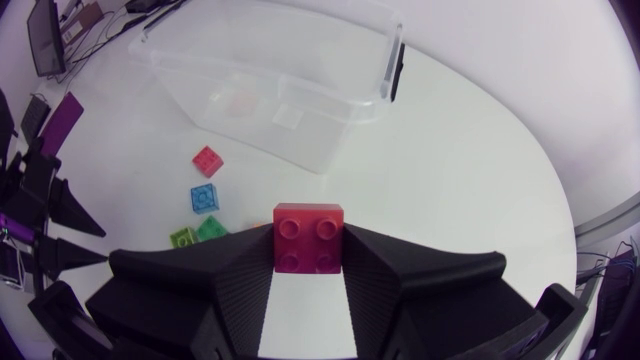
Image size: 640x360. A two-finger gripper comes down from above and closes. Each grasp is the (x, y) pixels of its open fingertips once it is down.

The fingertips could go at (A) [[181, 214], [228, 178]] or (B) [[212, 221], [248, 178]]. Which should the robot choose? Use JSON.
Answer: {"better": "A", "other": "slips"}

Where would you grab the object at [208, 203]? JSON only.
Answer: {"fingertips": [[188, 204], [225, 195]]}

